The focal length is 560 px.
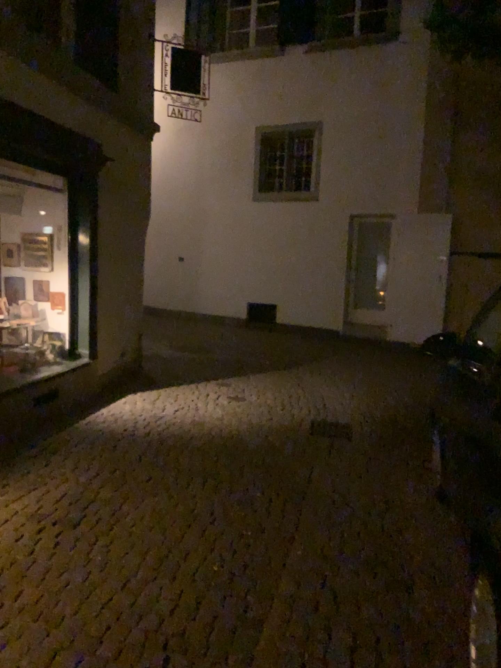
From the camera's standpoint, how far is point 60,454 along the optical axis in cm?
395

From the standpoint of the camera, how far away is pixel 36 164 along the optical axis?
4.30 meters

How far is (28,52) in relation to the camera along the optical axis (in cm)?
418

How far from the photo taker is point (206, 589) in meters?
2.52

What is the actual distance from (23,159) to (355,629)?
3748 millimetres

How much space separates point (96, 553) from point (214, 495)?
0.93 metres

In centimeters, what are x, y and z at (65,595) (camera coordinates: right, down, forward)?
(-79, 116, 241)

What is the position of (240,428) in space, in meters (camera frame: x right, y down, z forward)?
(-0.08, 0.89, 4.92)

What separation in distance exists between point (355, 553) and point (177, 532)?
0.95m

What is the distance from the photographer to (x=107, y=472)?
3715 mm

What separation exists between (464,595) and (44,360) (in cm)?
378

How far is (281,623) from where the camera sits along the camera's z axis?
2.33 metres

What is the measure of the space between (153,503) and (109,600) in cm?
93

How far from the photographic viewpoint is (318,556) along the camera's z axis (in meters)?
2.88

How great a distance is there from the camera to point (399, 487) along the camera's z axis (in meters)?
3.76

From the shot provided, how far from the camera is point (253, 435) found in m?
4.74

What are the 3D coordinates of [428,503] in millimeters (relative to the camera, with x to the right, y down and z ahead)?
(1118, 1109, 3500)
